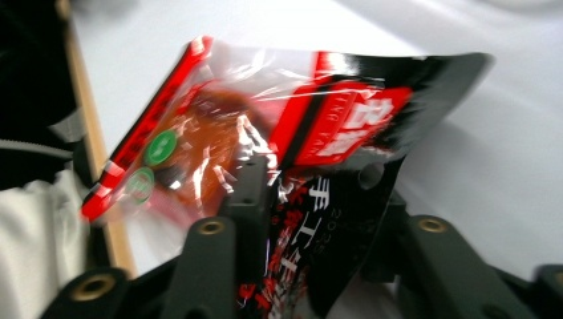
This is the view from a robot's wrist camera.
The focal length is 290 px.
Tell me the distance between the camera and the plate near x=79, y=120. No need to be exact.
I'd need a view that shows the plate, and this one doesn't.
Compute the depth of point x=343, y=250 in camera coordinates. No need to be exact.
Relative to the camera, point x=343, y=250 sits at a depth of 8 cm.
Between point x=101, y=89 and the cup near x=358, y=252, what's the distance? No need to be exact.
This photo doesn't show any cup.
